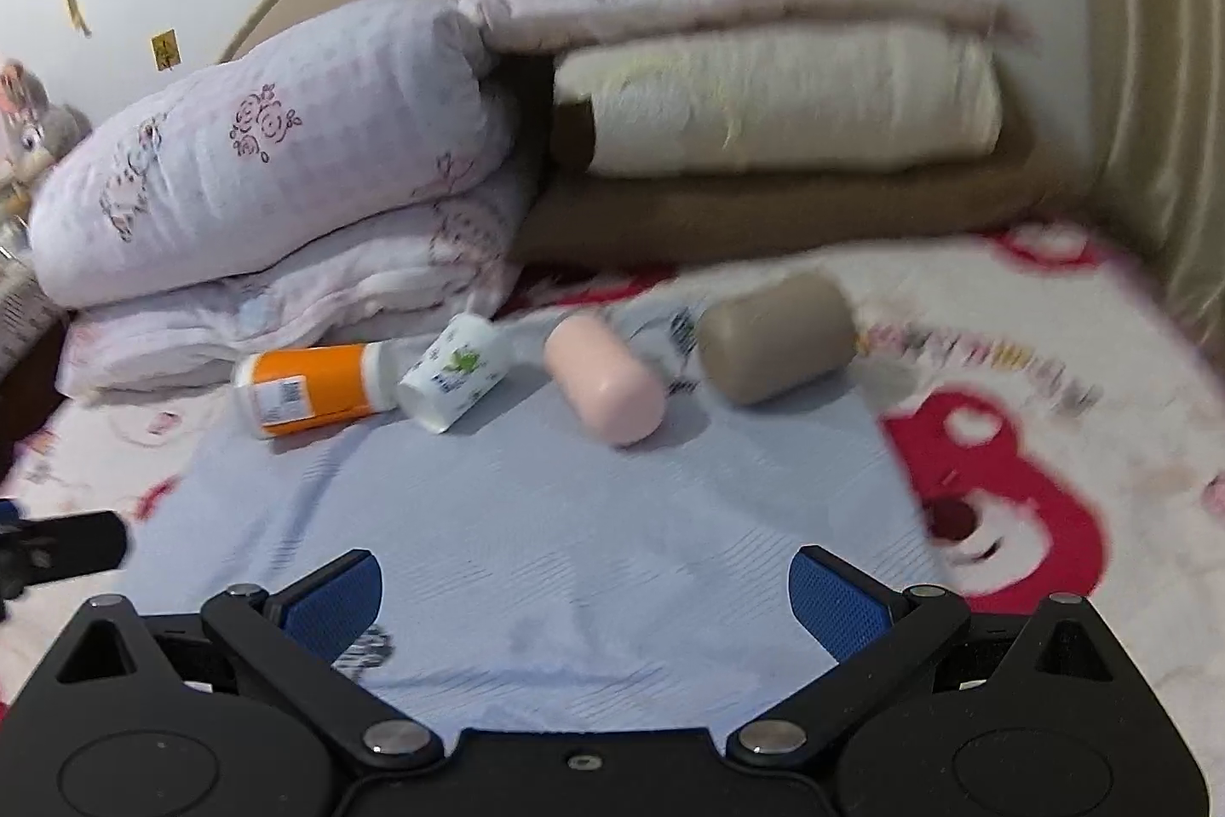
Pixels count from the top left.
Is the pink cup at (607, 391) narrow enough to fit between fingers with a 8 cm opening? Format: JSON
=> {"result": true}
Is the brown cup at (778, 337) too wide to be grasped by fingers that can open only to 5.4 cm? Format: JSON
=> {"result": true}
